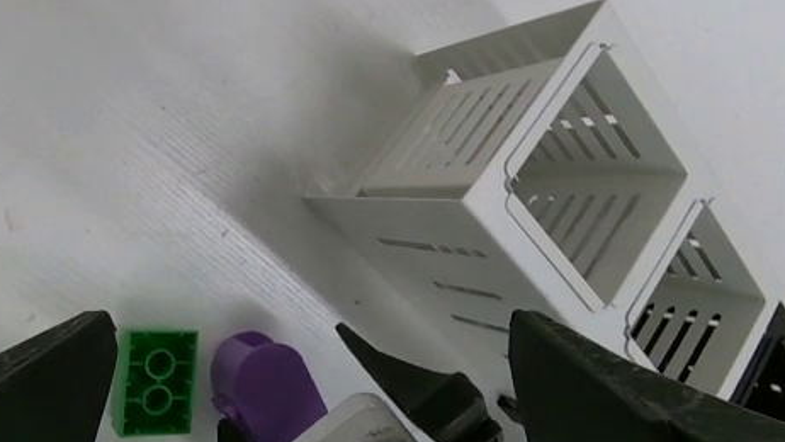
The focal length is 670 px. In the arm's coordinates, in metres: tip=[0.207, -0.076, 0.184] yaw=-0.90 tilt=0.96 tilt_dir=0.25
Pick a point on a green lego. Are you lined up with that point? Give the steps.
Green lego: at (155, 362)
Going straight down, the gripper lands at: (129, 274)
Error right in the image ≈ 0.007 m
Error up in the image ≈ -0.039 m
Image right, in the arm's axes = (cos(yaw), sin(yaw)) = (cos(-0.90), sin(-0.90)) = (0.622, -0.783)
Image up, in the arm's axes = (-sin(yaw), cos(yaw)) = (0.783, 0.622)
Move = error right × image right + error up × image up = 0.007 × (0.622, -0.783) + (-0.039) × (0.783, 0.622) = (-0.026, -0.030) m
Target = tip + move = (0.207, -0.076) + (-0.026, -0.030) = (0.181, -0.106) m
Distance to move = √((-0.026)² + (-0.030)²) = 0.040 m
Lined up (within 0.02 m)? 0.040 ≥ 0.02, so no
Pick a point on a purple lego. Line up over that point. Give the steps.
Purple lego: at (265, 388)
Going straight down, the gripper lands at: (129, 274)
Error right in the image ≈ 0.051 m
Error up in the image ≈ -0.052 m
Image right, in the arm's axes = (cos(yaw), sin(yaw)) = (cos(-0.90), sin(-0.90)) = (0.622, -0.783)
Image up, in the arm's axes = (-sin(yaw), cos(yaw)) = (0.783, 0.622)
Move = error right × image right + error up × image up = 0.051 × (0.622, -0.783) + (-0.052) × (0.783, 0.622) = (-0.009, -0.072) m
Target = tip + move = (0.207, -0.076) + (-0.009, -0.072) = (0.198, -0.148) m
Distance to move = √((-0.009)² + (-0.072)²) = 0.073 m
Already lined up (within 0.02 m)? 0.073 ≥ 0.02, so no
